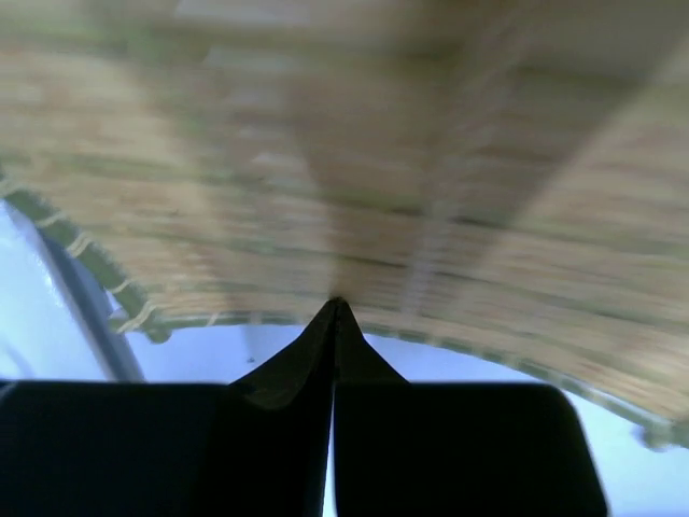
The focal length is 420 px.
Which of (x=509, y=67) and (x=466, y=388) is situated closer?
(x=466, y=388)

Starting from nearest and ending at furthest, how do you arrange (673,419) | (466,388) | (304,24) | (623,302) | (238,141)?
1. (466,388)
2. (304,24)
3. (238,141)
4. (623,302)
5. (673,419)

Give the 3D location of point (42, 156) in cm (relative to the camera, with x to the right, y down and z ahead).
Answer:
(-9.9, -3.1, 13.3)

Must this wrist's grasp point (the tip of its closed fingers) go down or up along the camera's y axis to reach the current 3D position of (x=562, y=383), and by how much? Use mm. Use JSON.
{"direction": "down", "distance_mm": 34}

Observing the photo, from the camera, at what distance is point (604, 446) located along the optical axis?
194 mm

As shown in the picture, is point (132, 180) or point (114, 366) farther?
point (114, 366)

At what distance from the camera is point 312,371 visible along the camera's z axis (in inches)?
3.37

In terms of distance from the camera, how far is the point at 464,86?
10.7 cm

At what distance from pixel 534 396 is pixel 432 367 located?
0.150 m

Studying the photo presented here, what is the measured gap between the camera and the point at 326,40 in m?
0.103

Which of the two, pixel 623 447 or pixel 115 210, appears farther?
pixel 623 447

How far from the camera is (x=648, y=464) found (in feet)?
0.664

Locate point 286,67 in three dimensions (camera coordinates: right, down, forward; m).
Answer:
(-0.017, -0.048, 0.108)

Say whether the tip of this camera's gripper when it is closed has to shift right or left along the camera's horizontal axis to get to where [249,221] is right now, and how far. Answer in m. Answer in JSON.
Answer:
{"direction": "left", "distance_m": 0.029}

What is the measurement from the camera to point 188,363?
0.198 metres

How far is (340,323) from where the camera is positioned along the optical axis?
0.389ft

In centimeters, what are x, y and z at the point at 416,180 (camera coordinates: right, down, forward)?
(1.8, -2.2, 12.5)

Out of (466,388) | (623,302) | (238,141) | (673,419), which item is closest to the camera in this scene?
(466,388)

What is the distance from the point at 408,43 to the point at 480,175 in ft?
0.136

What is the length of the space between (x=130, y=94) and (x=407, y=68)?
0.077 meters

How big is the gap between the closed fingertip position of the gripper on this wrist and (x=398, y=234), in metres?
0.035

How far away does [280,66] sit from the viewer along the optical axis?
0.108 metres

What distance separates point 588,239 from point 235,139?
4.40 inches

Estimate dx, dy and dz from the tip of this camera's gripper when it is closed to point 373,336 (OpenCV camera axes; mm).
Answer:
(13, 13, 20)

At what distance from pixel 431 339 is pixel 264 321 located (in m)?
0.068

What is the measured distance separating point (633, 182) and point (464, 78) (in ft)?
0.189

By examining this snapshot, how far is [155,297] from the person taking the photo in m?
0.172
